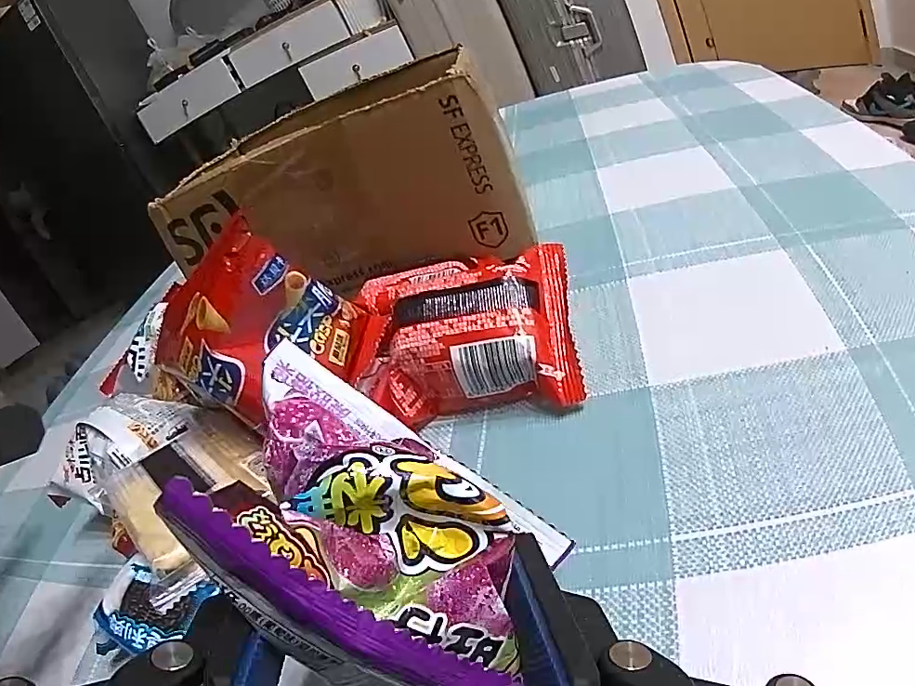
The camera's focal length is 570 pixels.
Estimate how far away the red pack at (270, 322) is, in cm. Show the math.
Real span ~ 5.4 cm
Edges: (210, 399), (307, 276)
Apparent span = sqrt((307 - 210)**2 + (399 - 276)**2) = 157 px
Distance = focal length * real span / apparent span = 570 * 5.4 / 157 = 19.6 cm
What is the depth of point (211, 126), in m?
1.951
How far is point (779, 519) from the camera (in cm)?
12.9
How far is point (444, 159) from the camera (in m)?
0.254
